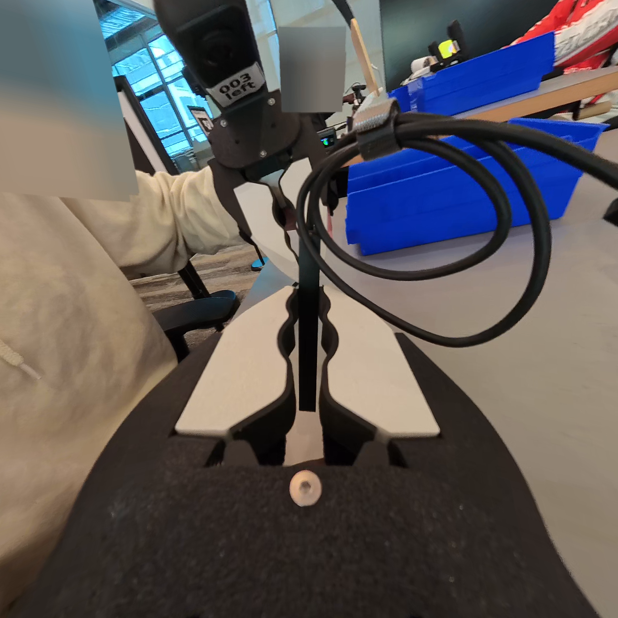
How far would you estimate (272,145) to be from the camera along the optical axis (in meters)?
0.197

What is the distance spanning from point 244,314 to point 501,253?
35.1 centimetres

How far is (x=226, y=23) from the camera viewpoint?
132 millimetres

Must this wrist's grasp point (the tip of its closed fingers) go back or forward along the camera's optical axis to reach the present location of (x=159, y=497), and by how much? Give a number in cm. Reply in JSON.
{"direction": "back", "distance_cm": 9.6}

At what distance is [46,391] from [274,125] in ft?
1.058

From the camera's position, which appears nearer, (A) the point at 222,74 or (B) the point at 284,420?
(B) the point at 284,420

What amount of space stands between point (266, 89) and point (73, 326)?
0.311 m

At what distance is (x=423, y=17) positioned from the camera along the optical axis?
262.0 centimetres

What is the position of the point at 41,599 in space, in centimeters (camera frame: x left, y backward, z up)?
(4.1, -4.0, -4.4)

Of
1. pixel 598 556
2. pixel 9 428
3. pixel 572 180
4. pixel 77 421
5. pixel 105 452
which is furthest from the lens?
pixel 572 180

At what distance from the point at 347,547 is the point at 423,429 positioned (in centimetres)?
3.2

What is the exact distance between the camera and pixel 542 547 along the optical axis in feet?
0.149

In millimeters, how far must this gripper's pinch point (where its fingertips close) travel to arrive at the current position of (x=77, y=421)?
305

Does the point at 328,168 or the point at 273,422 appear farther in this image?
the point at 328,168

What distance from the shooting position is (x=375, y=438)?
0.063 m

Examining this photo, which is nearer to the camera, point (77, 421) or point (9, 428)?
point (9, 428)

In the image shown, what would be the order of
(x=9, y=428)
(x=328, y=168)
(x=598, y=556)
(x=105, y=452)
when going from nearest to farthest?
1. (x=105, y=452)
2. (x=328, y=168)
3. (x=598, y=556)
4. (x=9, y=428)

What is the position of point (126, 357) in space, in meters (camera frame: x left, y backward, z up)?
(0.246, -0.350, -0.065)

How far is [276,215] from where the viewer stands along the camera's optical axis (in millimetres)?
206

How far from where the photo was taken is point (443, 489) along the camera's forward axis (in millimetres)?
49

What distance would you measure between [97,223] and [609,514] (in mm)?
546

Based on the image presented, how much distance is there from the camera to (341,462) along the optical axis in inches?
7.15

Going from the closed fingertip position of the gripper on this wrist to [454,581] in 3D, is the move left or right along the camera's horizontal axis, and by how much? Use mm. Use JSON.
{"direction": "right", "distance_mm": 23}

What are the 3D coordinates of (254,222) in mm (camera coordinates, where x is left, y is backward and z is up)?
(42, -200, 67)

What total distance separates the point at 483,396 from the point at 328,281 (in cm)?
24.1

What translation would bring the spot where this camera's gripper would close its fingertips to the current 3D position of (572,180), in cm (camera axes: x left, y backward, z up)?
(-31.9, -17.0, 14.6)

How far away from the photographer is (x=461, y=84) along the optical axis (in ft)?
2.139
